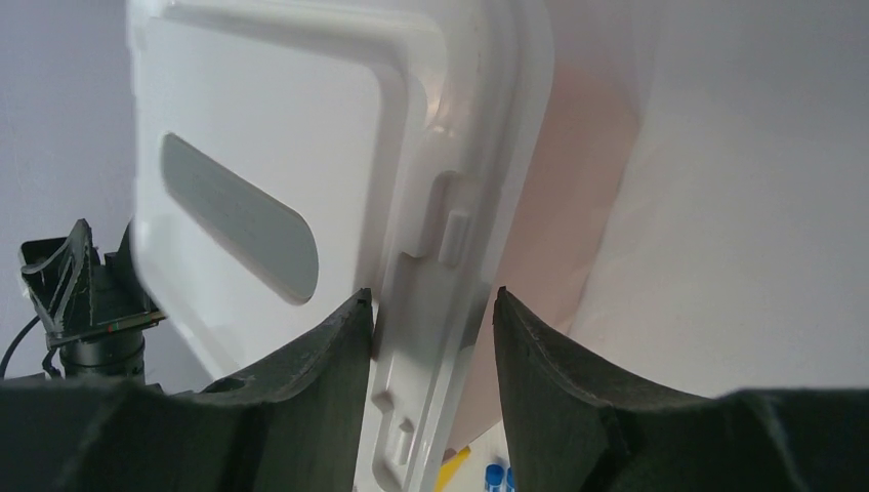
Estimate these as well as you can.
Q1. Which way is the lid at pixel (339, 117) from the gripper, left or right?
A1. left

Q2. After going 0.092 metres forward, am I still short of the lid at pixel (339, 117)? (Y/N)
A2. N

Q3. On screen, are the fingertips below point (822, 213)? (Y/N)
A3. Y

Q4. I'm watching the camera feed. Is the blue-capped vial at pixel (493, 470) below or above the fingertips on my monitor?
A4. below

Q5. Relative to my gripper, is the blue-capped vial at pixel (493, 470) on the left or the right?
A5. right

